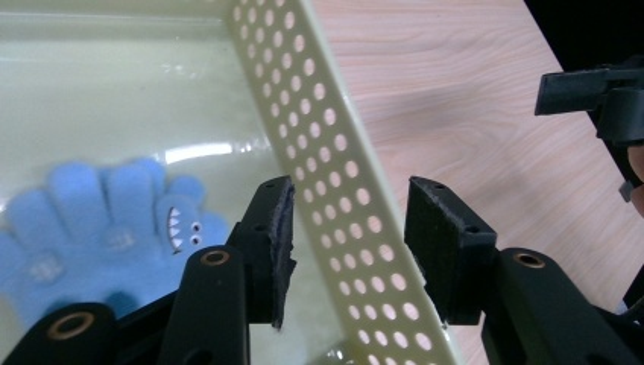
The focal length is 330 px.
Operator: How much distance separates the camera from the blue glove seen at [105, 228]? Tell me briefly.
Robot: Roughly 0.155 metres from the viewpoint.
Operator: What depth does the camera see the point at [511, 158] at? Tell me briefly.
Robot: Depth: 0.369 metres.
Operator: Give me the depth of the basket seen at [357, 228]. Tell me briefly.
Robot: Roughly 0.176 metres from the viewpoint.
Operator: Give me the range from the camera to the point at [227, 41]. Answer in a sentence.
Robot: I'd estimate 0.239 metres.
